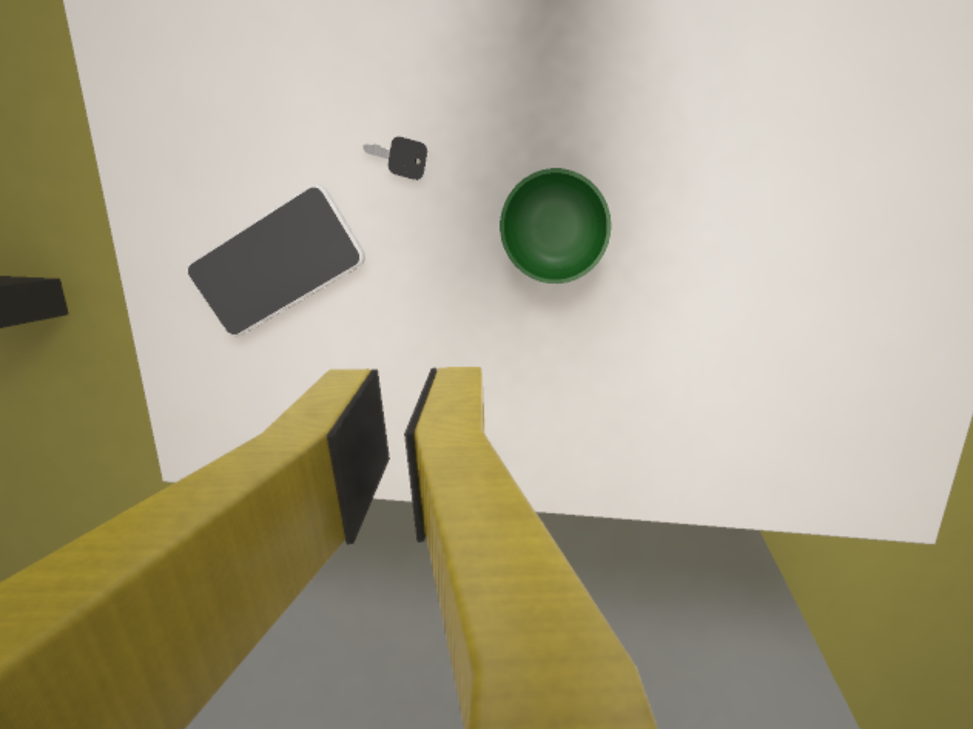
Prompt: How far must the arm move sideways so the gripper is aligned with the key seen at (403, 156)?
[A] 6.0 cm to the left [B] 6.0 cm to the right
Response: [A]

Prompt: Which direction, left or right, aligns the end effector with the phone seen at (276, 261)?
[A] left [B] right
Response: [A]

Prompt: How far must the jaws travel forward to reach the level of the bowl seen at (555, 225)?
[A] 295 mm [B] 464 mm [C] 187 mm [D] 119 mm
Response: [A]

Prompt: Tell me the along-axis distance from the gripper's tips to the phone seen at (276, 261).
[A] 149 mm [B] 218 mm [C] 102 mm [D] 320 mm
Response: [D]

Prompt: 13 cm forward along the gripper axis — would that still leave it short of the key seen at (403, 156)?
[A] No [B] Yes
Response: [B]

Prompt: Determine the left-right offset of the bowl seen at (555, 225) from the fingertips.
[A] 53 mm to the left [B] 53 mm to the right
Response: [B]

